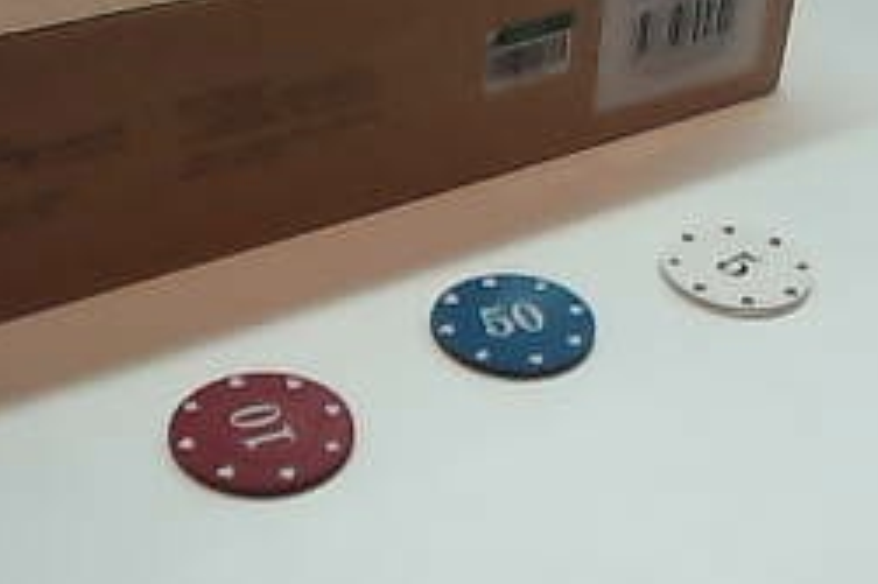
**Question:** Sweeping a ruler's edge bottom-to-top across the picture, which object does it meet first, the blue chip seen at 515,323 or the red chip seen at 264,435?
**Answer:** The red chip.

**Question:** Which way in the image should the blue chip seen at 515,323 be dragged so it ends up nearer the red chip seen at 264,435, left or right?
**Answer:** Left.

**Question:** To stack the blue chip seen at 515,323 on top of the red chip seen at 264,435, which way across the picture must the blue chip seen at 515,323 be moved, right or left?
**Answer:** Left.

